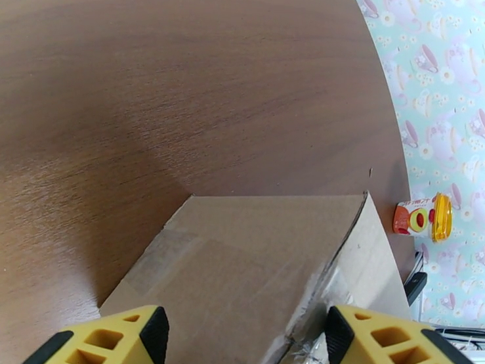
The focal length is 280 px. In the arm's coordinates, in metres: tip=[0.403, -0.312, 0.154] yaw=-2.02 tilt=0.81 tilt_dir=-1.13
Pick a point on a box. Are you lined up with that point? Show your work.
Box: at (249, 254)
Going straight down, the gripper lands at: (255, 315)
Error right in the picture ~ 0.017 m (measured parallel to the ground, though from here the point appears left of the landing spot)
Error up in the picture ~ 0.018 m
Picture right, in the arm's axes = (cos(yaw), sin(yaw)) = (cos(-2.02), sin(-2.02)) = (-0.434, -0.901)
Picture up, in the arm's axes = (-sin(yaw), cos(yaw)) = (0.901, -0.434)
Move = error right * picture right + error up * picture up = 0.017 * (-0.434, -0.901) + 0.018 * (0.901, -0.434) = (0.009, -0.023) m
Target = tip + move = (0.403, -0.312) + (0.009, -0.023) = (0.412, -0.335) m
Length of the move = sqrt(0.009**2 + (-0.023)**2) = 0.025 m
Lined up (within 0.02 m)? 0.025 >= 0.02, so no
